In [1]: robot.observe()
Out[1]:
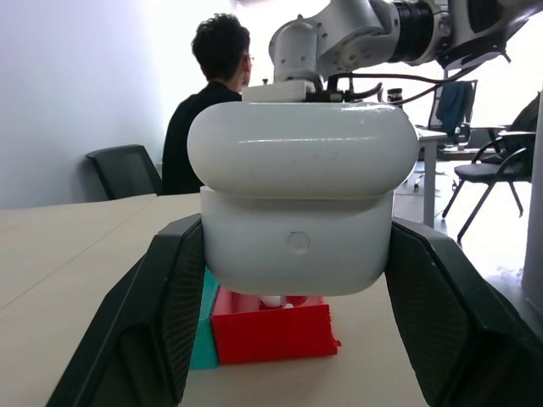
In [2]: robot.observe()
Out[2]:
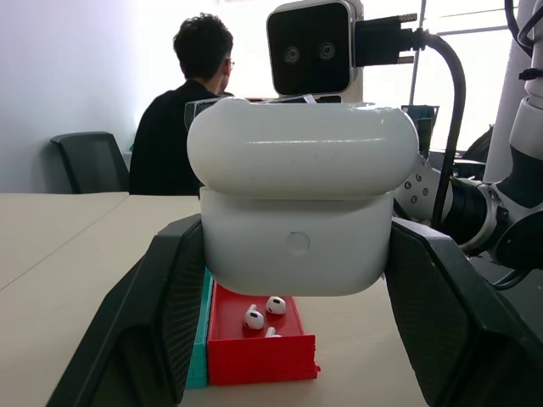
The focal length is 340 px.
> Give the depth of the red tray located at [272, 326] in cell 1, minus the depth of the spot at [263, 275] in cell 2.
135 mm
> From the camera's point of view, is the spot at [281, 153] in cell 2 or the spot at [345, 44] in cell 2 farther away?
the spot at [345, 44] in cell 2
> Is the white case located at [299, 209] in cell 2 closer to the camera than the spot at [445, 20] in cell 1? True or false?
true
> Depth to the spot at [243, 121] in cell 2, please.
76 mm
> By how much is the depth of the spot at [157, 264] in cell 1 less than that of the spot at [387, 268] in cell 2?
22 mm
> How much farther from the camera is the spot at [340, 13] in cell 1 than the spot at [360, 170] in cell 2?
229 mm
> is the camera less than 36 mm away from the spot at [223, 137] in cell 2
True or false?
false
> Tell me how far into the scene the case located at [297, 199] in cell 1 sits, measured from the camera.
83 mm
